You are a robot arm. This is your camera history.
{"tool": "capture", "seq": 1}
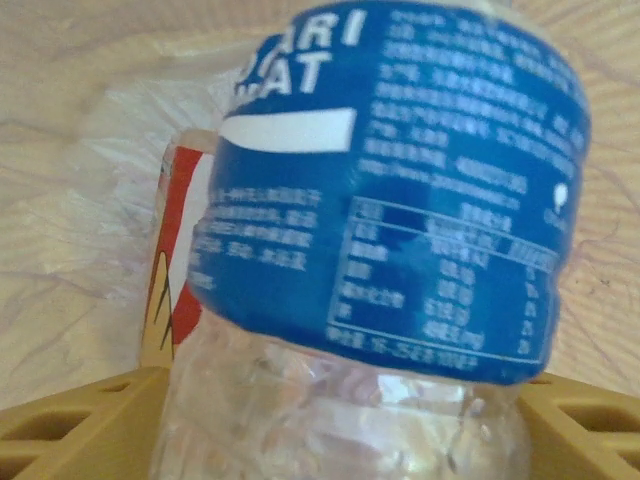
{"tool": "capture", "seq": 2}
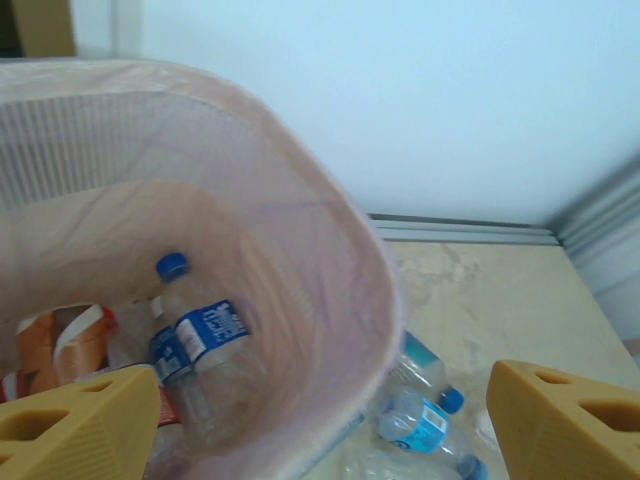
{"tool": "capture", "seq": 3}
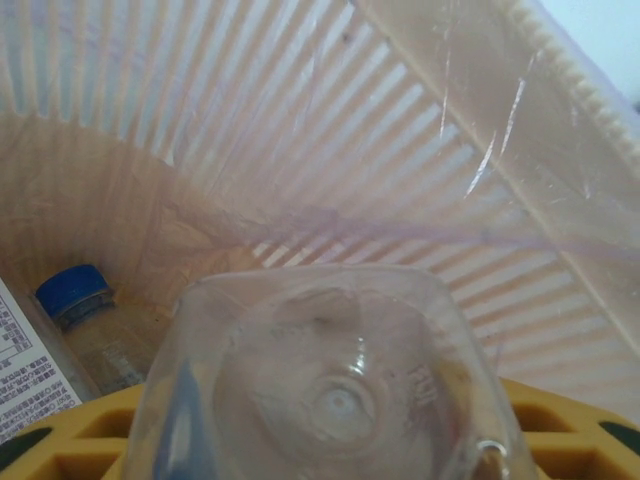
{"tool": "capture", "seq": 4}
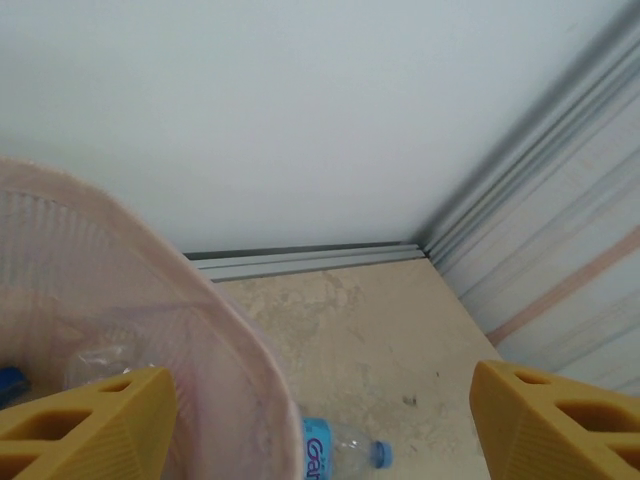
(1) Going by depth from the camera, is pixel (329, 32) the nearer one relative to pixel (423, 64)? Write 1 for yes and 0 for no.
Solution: 1
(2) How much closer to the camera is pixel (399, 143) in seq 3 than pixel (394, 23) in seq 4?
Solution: 42.0 cm
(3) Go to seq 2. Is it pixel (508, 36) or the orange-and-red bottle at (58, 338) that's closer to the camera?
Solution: the orange-and-red bottle at (58, 338)
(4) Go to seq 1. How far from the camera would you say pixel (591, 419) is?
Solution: 7.1 cm
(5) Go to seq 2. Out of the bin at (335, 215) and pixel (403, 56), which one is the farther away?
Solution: pixel (403, 56)
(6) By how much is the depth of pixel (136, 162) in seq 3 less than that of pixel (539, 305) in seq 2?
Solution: 58.9 cm
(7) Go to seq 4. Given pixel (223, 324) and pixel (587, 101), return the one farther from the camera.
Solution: pixel (587, 101)
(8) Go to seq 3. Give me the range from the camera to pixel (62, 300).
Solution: 17.5 cm
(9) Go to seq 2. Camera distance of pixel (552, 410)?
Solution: 6.8 cm
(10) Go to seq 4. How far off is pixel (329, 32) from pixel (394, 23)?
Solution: 9.6 cm
